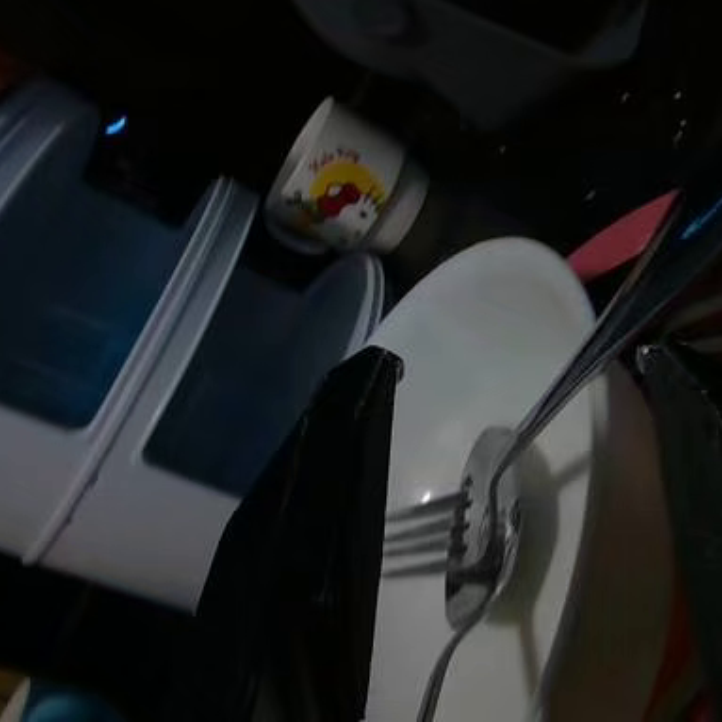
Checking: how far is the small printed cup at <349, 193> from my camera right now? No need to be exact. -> Its depth is about 18 in.
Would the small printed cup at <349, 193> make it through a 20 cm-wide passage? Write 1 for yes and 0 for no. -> 1
